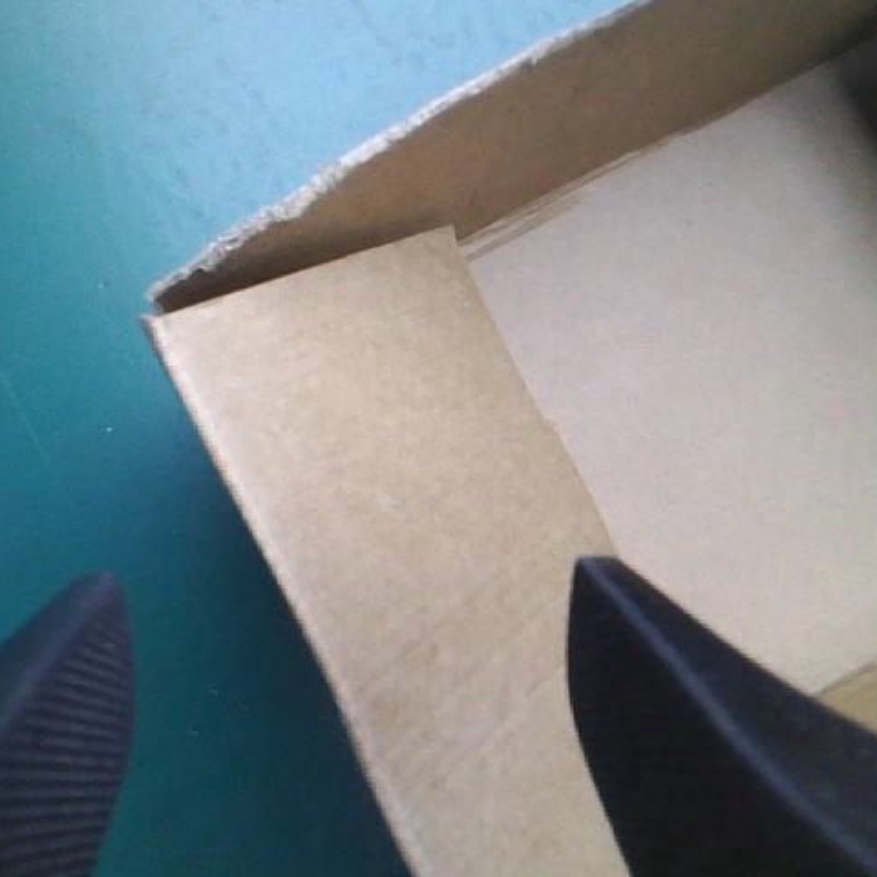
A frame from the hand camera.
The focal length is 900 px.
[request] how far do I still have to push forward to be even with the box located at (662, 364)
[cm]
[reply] 16.6 centimeters.
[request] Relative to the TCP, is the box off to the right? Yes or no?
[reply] Yes.
